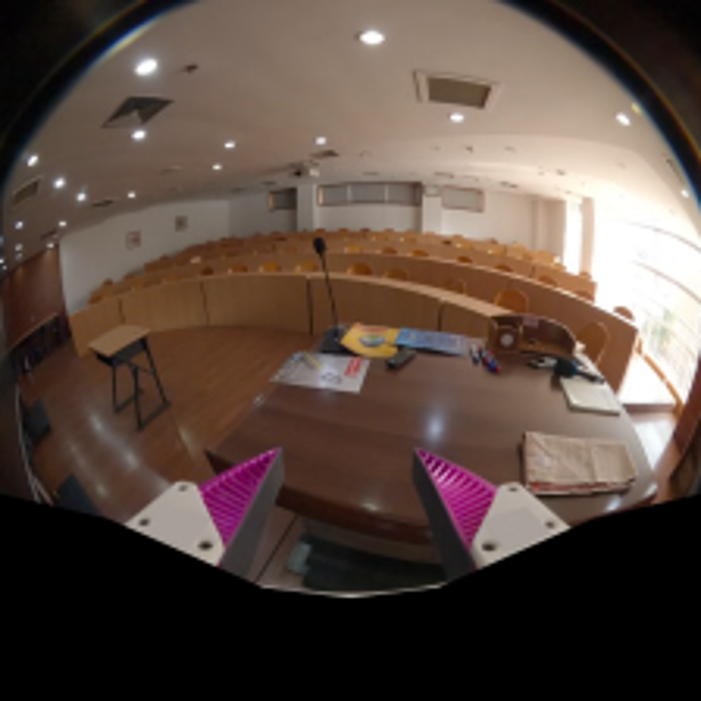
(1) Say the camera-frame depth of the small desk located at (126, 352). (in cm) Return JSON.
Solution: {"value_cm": 153}
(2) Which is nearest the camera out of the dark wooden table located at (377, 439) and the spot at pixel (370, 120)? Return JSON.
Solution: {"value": "dark wooden table located at (377, 439)"}
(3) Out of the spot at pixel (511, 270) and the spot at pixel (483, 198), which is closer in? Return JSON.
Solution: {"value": "spot at pixel (511, 270)"}
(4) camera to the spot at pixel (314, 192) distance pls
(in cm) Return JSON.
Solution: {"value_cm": 687}
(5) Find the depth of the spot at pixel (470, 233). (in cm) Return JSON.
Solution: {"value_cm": 625}
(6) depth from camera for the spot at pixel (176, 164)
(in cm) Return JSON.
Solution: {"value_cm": 219}
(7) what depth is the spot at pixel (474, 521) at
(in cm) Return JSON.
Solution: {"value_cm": 8}
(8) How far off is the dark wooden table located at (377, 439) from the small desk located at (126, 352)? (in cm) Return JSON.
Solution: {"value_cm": 198}
